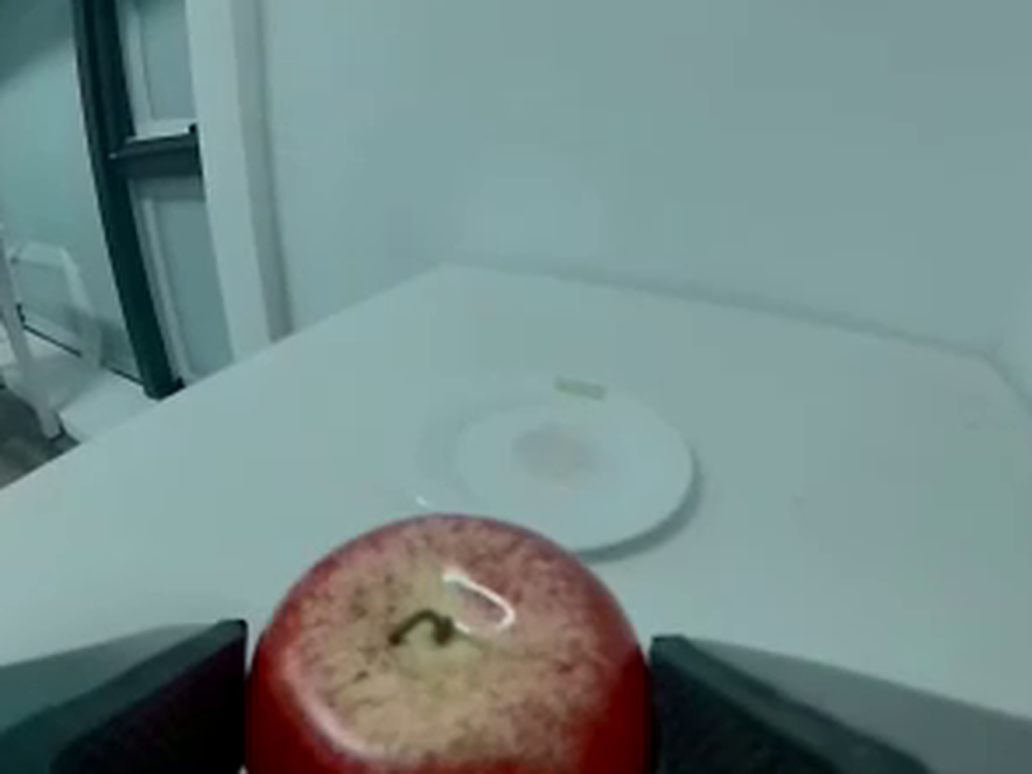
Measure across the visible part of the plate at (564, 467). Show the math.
True size ≈ 15.1 cm
Edges: (428, 423), (688, 495)
Size in the image = √((688 - 428)² + (495 - 423)²) = 270 px
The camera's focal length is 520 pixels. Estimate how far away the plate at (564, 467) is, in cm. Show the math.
Depth = focal length × true size / size in the image = 520 × 15.1 / 270 = 29.1 cm
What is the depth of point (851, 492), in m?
0.248
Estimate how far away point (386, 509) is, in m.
0.258
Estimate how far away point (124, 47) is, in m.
1.254
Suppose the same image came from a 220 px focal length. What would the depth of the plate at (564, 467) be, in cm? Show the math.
Depth = focal length × true size / size in the image = 220 × 15.1 / 270 = 12.3 cm
